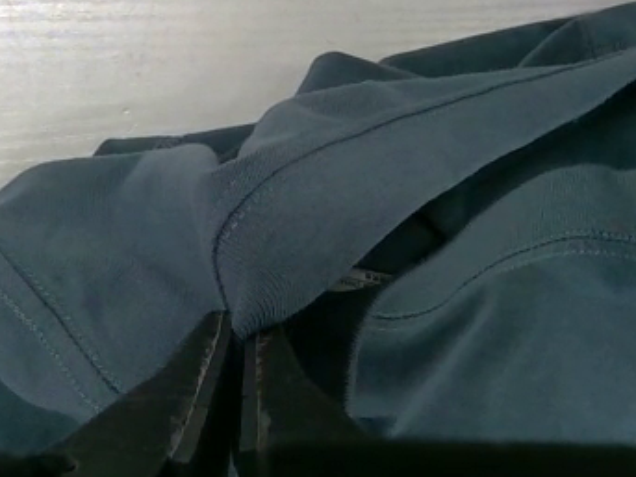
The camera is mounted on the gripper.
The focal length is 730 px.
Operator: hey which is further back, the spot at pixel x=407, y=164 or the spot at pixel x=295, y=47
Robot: the spot at pixel x=295, y=47
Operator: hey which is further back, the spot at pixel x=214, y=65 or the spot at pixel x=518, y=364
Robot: the spot at pixel x=214, y=65
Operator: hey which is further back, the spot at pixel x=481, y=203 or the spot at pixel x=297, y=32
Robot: the spot at pixel x=297, y=32
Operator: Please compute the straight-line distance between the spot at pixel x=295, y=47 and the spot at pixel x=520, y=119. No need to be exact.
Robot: ~4 inches
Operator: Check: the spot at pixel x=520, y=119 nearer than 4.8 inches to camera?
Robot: no
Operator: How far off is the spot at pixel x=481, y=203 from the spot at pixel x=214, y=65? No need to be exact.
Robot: ~4 inches
